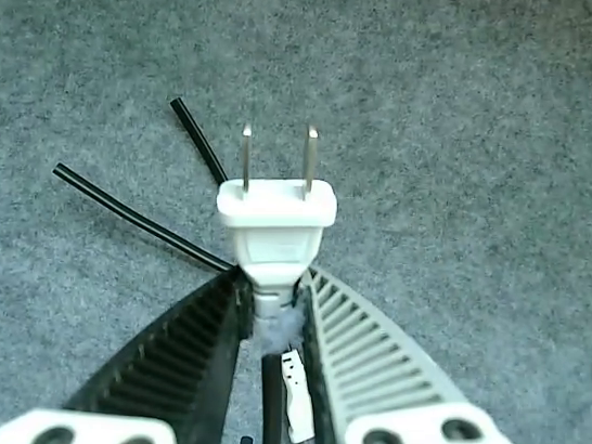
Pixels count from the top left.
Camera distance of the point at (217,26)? 0.234 meters.
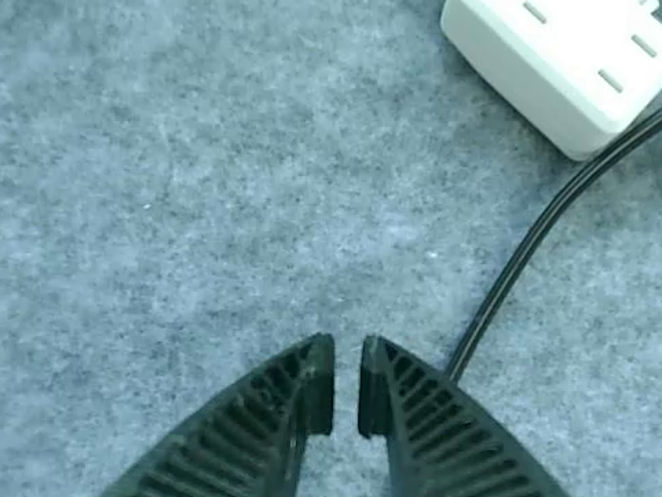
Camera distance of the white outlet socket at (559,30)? 0.129 meters.
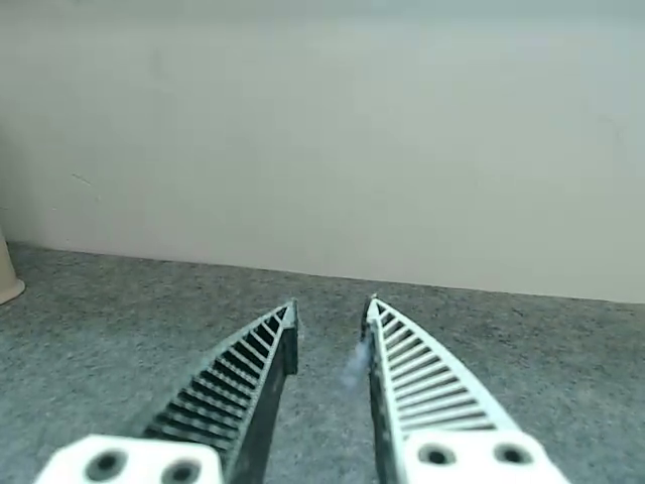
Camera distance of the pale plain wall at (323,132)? 0.350 meters.
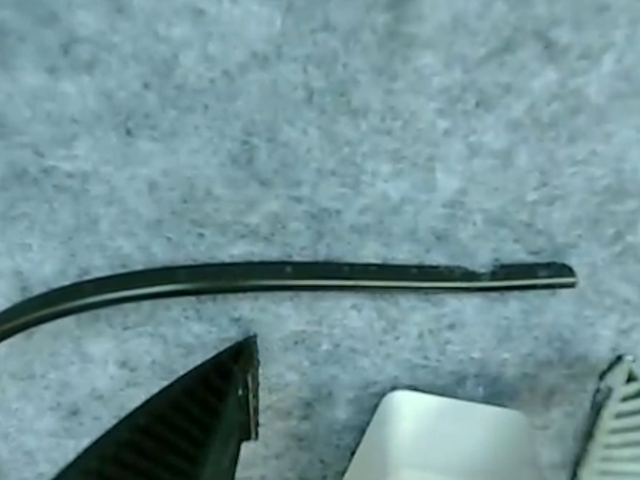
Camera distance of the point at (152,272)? 0.112 meters.
